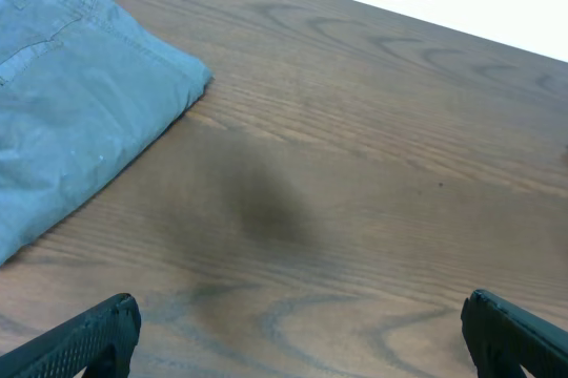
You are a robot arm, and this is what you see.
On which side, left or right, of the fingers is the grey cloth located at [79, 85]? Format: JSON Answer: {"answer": "left"}
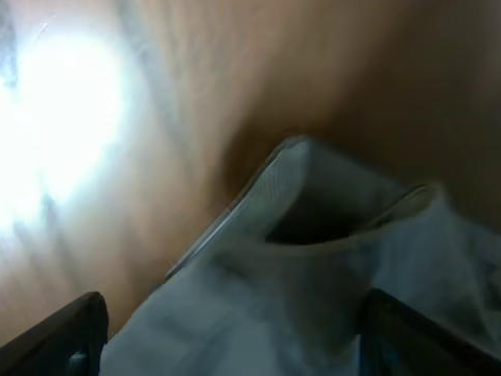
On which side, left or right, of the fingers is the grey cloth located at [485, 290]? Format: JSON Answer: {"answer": "right"}
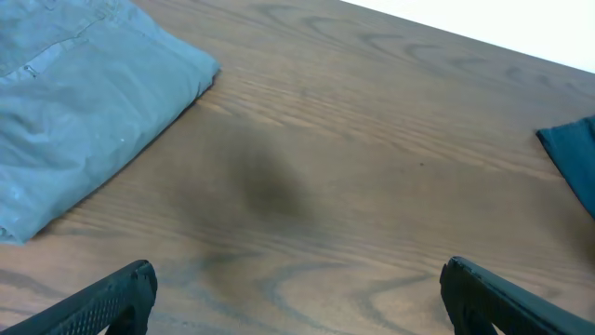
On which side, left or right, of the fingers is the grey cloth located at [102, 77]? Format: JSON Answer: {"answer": "left"}
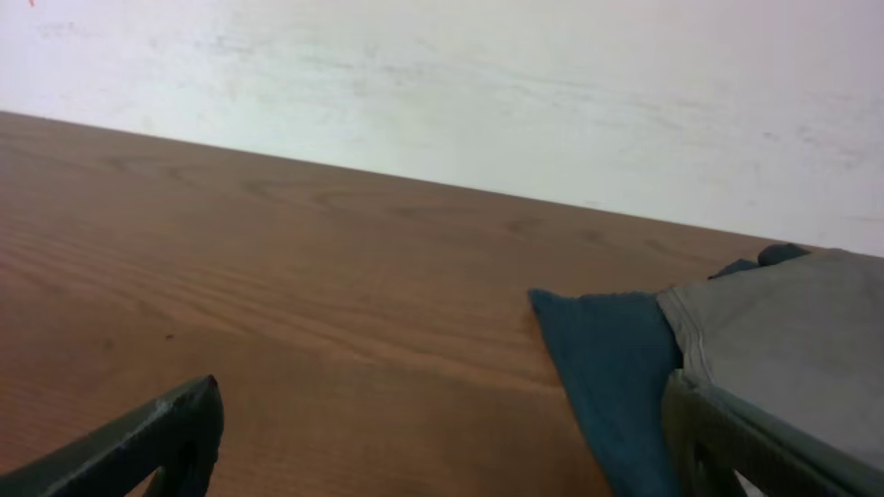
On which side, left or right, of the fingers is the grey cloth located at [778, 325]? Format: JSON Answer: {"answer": "right"}
